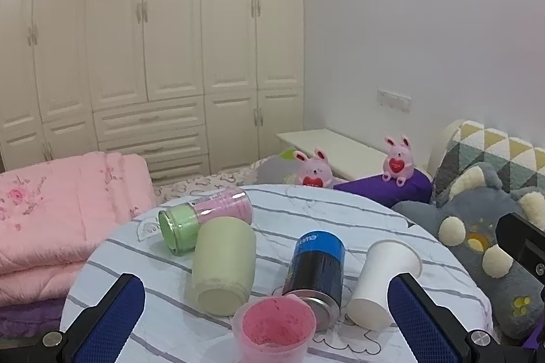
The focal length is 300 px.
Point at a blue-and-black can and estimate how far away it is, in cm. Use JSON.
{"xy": [315, 269], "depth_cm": 28.6}
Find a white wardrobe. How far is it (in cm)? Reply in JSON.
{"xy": [146, 35], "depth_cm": 159.8}
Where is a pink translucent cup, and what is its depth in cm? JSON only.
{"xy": [274, 340], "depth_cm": 26.4}
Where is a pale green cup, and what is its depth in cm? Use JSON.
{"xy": [223, 267], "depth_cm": 29.6}
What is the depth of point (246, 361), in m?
0.218
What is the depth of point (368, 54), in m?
1.457
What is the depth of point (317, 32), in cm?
183.2
